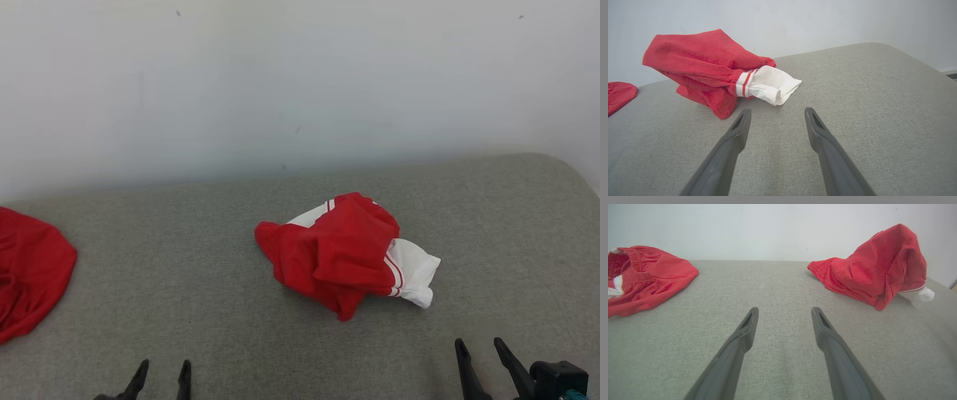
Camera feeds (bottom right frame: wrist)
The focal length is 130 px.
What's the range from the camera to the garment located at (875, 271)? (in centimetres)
22.9 cm

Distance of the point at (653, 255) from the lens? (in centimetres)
30.4 cm

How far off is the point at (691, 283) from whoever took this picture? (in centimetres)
28.5 cm

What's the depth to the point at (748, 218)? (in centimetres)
49.7 cm

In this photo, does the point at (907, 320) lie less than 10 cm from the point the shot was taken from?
no

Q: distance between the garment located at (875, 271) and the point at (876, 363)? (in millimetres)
154 mm

